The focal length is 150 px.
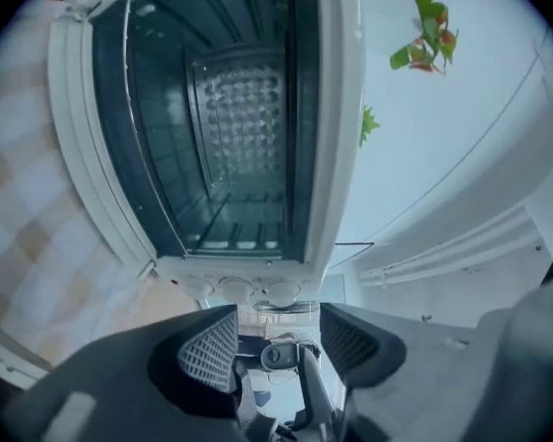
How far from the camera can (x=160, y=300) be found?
0.675 feet

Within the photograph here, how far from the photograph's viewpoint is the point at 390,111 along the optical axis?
471 millimetres

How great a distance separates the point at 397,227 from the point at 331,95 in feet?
6.77

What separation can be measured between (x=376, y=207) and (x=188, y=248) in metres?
1.40

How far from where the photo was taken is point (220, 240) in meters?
0.21

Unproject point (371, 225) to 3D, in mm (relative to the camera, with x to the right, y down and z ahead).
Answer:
(1056, 44, 1494)

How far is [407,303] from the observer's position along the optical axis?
2.06 m

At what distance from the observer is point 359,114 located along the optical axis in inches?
3.04

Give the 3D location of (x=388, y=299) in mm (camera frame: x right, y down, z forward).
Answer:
(2266, 1547, 2350)

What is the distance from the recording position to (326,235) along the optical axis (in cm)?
13.5

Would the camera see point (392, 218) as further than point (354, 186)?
Yes

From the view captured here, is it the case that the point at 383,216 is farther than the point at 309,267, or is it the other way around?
the point at 383,216

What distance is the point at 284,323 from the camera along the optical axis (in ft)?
8.51

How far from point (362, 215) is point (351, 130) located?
1.43 meters

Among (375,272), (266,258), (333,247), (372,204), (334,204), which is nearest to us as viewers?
(334,204)

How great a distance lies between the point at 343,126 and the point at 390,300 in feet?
11.66

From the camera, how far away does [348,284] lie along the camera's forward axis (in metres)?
2.92
